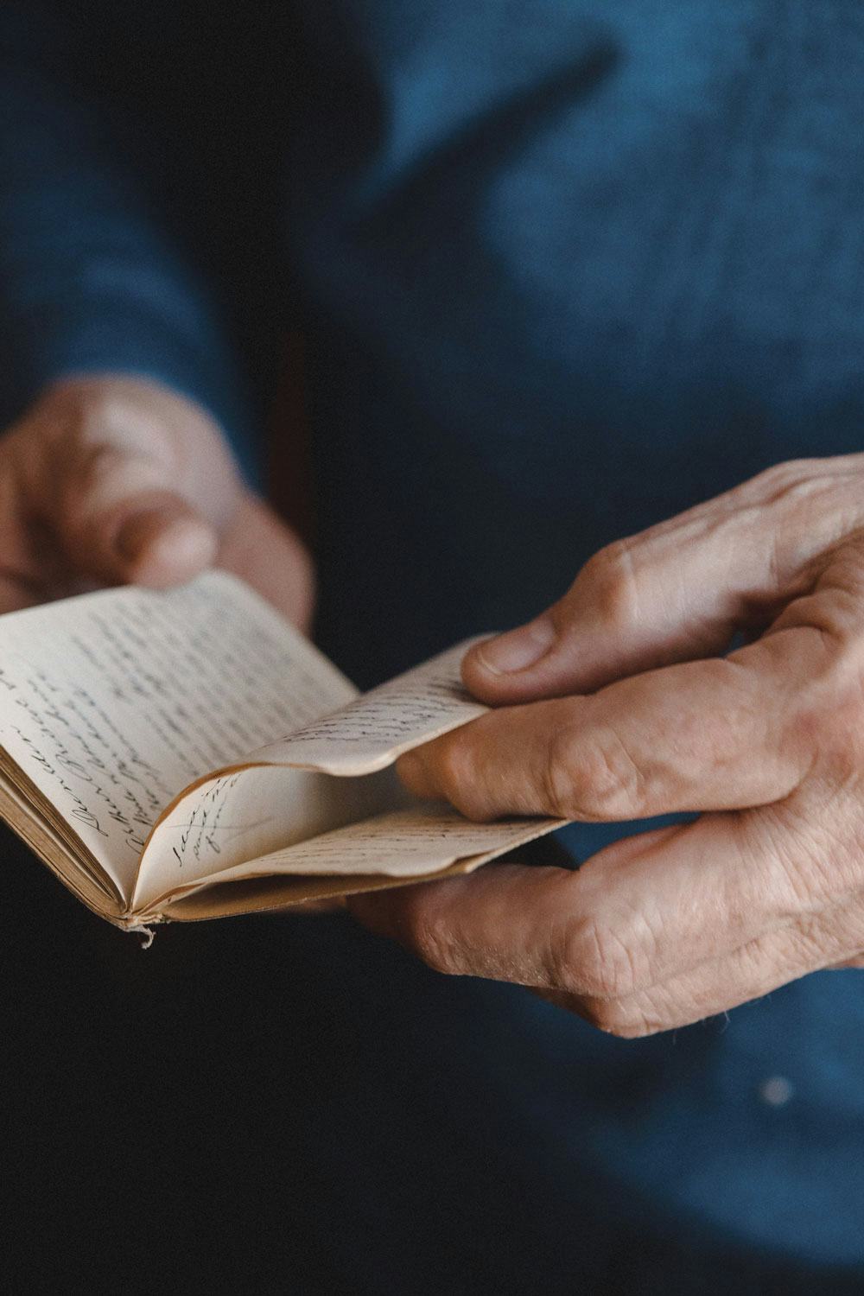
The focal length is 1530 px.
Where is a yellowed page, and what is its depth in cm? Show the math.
Location: (385, 848)
Edge pixels: (140, 906), (560, 821)
Size in the image = √((560 - 140)² + (906 - 821)²) = 429 px
Physical size ≈ 8.5 cm
Depth = focal length · physical size / size in the image = 1530 · 8.5 / 429 = 30.3 cm
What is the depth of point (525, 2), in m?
0.427
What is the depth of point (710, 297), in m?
0.424
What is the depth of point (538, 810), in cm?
31.7
